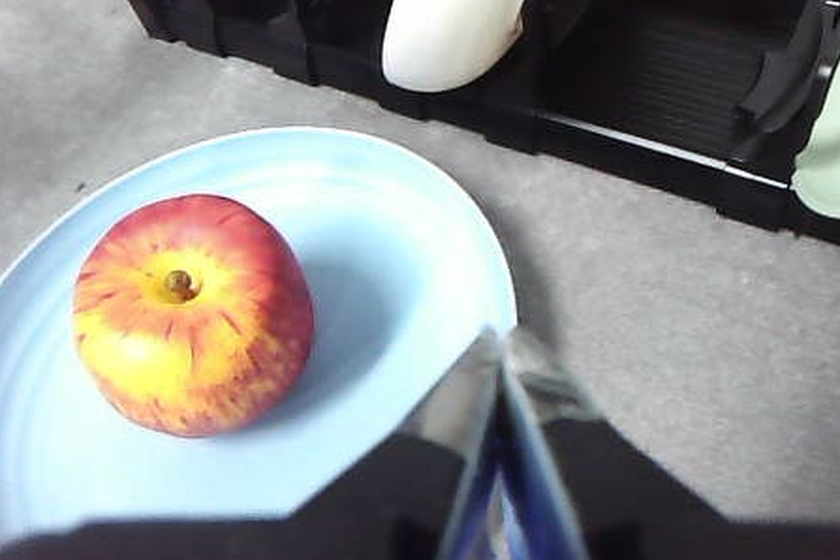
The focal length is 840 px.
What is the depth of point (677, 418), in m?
0.270
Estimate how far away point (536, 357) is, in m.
0.120
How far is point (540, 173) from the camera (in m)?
0.339
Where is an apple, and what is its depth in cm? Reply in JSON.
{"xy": [190, 312], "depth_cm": 24.4}
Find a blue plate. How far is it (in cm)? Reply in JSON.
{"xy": [391, 252], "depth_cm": 31.8}
